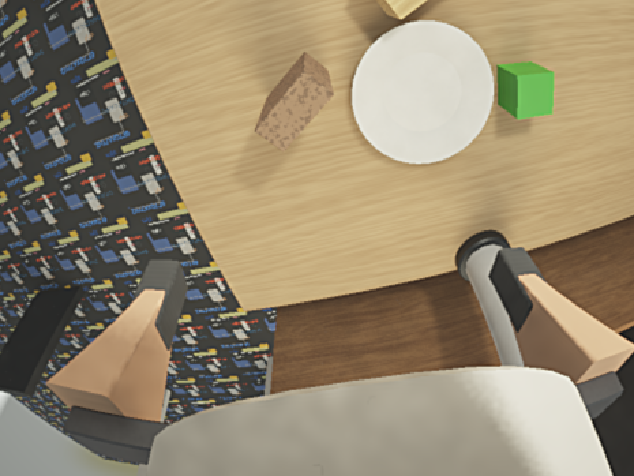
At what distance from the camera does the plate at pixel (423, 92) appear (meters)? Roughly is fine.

The camera is 0.36 m from the plate at pixel (423, 92).

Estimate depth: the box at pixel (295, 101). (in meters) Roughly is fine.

I'd estimate 0.28 m.

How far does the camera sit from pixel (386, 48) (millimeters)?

The camera is 326 mm from pixel (386, 48).

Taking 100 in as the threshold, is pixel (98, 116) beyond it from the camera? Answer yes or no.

no

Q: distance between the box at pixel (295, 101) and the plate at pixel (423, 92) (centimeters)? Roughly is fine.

Close to 17 cm.

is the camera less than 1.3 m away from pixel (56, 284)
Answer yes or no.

no

